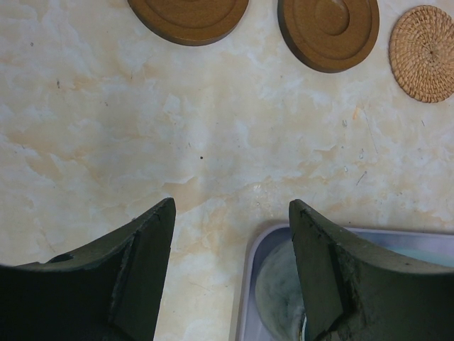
Looking at the image, is the ringed wooden coaster located at <331, 35> situated on the gripper's left or right?

right

Is the woven rattan disc located at <421, 44> located on the left relative to the gripper in this image? Write 1 for yes and 0 for no.

0

Does the TCP fall short of the woven rattan disc located at <421, 44> after 33 centimeters along its heading? Write 1 for yes and 0 for no.

0

